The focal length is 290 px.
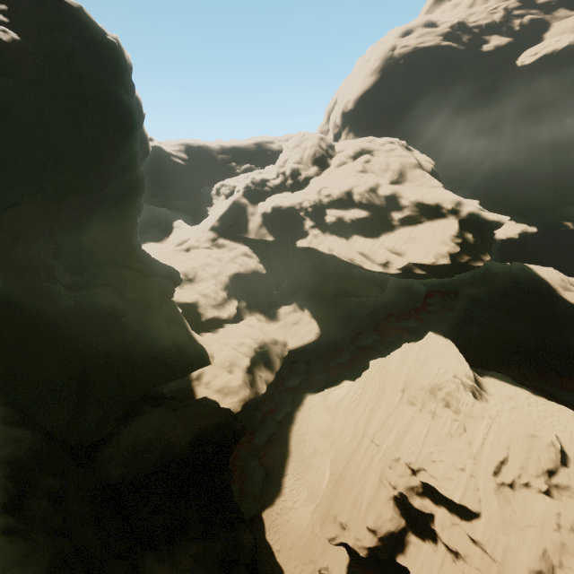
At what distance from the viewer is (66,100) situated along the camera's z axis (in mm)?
15625

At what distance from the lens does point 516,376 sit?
30.3 meters

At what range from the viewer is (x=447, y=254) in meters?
27.2

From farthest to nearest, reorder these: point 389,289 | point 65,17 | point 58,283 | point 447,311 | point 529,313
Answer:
point 447,311, point 389,289, point 529,313, point 65,17, point 58,283

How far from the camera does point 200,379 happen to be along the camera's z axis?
24.5 meters

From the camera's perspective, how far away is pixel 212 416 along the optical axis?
577 inches

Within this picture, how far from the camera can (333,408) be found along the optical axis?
87.6ft

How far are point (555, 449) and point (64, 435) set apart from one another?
25095 mm

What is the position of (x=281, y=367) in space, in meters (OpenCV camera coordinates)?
(-0.67, 9.16, 32.75)

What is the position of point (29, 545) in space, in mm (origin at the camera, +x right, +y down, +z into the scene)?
(-7110, 7135, 7914)

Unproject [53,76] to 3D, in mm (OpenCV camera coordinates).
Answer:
(-13025, -11725, 16000)

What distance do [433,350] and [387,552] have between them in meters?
13.8

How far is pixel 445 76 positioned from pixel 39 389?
8540 centimetres

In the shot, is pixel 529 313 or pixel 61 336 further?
pixel 529 313

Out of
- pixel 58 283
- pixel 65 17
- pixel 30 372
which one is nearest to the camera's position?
pixel 30 372

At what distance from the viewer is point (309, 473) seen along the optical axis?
22.8 meters

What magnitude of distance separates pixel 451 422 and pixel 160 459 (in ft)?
55.1

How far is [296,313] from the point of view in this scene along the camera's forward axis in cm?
3659

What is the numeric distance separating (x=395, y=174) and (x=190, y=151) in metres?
47.4

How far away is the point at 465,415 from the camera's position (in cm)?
1823

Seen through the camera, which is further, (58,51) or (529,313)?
(529,313)

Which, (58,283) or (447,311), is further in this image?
(447,311)

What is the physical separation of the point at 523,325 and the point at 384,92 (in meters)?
66.0
